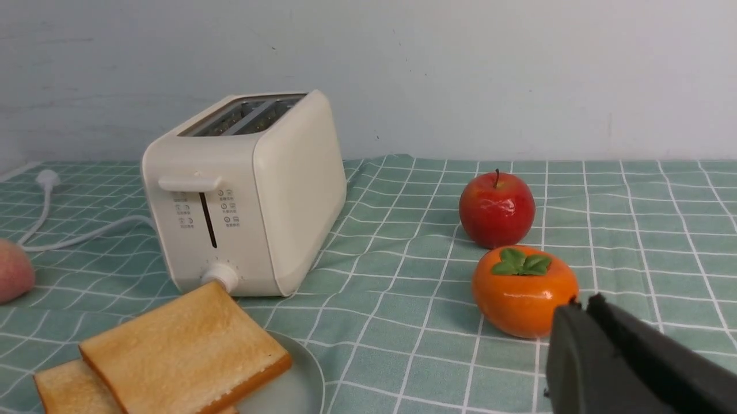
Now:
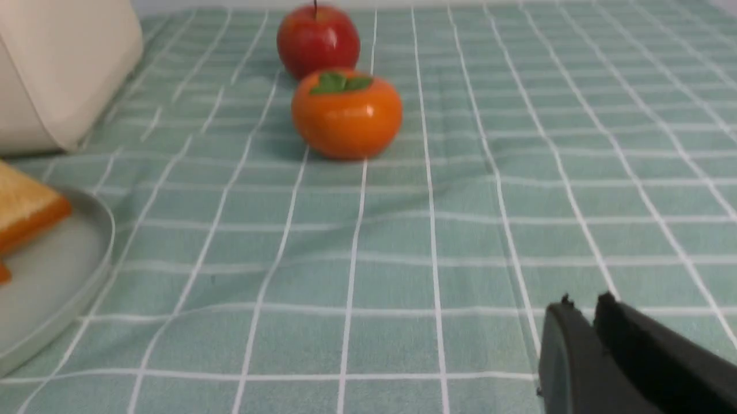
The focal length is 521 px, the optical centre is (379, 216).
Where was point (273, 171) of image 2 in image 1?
[452, 339]
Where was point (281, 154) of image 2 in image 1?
[459, 322]
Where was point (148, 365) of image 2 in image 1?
out of view
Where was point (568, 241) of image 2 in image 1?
out of view
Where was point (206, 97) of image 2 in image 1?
[395, 251]
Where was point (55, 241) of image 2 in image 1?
[276, 387]
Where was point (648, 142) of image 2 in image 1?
out of view
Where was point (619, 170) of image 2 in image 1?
out of view
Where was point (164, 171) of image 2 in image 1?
[360, 327]
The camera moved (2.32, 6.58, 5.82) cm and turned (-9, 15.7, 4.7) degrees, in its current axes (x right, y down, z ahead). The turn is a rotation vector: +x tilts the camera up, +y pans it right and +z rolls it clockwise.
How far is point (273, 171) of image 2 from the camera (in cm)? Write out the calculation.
Same point in image 1: (452, 339)
Lens distortion: small
Without the rotation = (452, 339) rotated by (9, -15.7, -4.7) degrees = (314, 254)
Disparity in y = 254 - 171 = 83 px
Pixels from centre = 254 - 216 = 38 px
Depth = (focal length × move down - pixels from centre × move ahead) / disparity = (521 × 6.58 - 38 × 5.82) / 83 = (3428.18 - 221.16) / 83 = 3207.02 / 83 = 38.6 cm
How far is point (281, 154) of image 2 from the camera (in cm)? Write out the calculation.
Same point in image 1: (459, 322)
Lens distortion: small
Without the rotation = (459, 322) rotated by (9, -15.7, -4.7) degrees = (320, 237)
Disparity in y = 237 - 154 = 83 px
Pixels from centre = 237 - 216 = 21 px
Depth = (focal length × move down - pixels from centre × move ahead) / disparity = (521 × 6.58 - 21 × 5.82) / 83 = (3428.18 - 122.22) / 83 = 3305.96 / 83 = 39.8 cm
